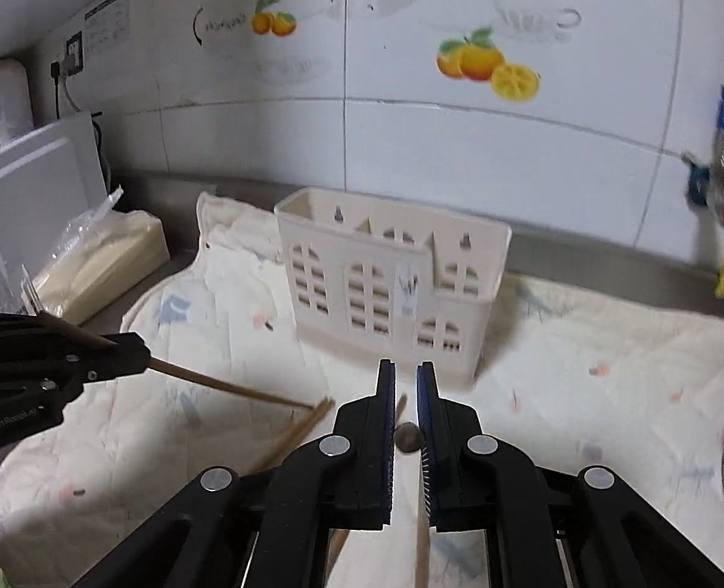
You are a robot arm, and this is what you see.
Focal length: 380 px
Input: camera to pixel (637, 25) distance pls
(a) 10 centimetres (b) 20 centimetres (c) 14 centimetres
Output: b
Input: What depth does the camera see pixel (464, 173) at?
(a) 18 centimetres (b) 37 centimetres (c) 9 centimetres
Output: b
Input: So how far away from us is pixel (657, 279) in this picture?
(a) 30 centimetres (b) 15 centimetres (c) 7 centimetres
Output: a
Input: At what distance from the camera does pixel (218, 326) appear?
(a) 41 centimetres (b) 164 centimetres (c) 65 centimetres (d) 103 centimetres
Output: a
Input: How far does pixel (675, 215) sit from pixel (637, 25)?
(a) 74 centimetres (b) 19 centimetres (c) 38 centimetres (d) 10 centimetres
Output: b
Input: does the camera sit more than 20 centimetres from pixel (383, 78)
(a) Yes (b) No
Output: a
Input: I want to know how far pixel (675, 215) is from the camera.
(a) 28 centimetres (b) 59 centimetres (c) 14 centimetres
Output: a
